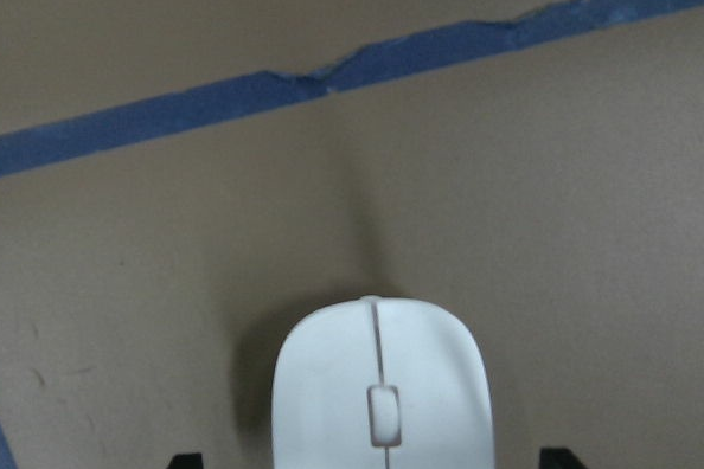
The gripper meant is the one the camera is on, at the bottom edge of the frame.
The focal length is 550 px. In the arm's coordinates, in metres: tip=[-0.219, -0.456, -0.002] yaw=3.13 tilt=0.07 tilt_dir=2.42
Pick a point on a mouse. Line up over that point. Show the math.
Mouse: pixel (384, 423)
Where the gripper would land: (369, 466)
Error right in the picture ≈ 0.002 m
Error up in the picture ≈ 0.021 m
Picture right, in the arm's axes = (cos(yaw), sin(yaw)) = (cos(3.13), sin(3.13)) = (-1.000, 0.012)
Picture up, in the arm's axes = (-sin(yaw), cos(yaw)) = (-0.012, -1.000)
Move = error right · picture right + error up · picture up = 0.002 · (-1.000, 0.012) + 0.021 · (-0.012, -1.000) = (-0.002, -0.021) m
New position = tip + move = (-0.219, -0.456) + (-0.002, -0.021) = (-0.221, -0.477) m
Length of the move = √((-0.002)² + (-0.021)²) = 0.021 m
Lined up to begin with (within 0.02 m)? 0.021 ≥ 0.02, so no
